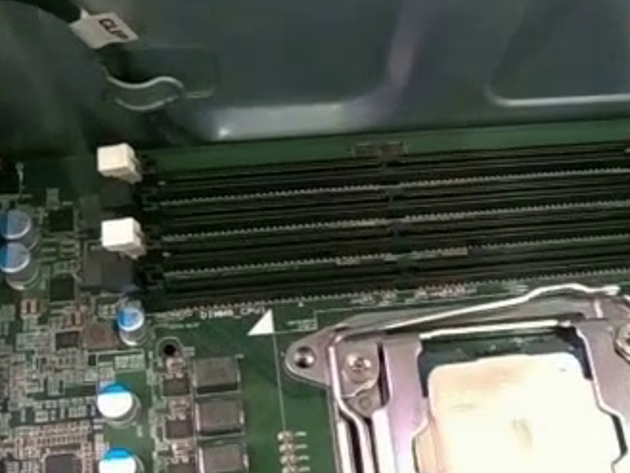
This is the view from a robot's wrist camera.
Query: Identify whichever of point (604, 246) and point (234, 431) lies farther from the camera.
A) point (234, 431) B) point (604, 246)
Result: B) point (604, 246)
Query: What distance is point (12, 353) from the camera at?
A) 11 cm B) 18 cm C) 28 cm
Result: B) 18 cm
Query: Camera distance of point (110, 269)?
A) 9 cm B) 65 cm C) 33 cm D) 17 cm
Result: D) 17 cm
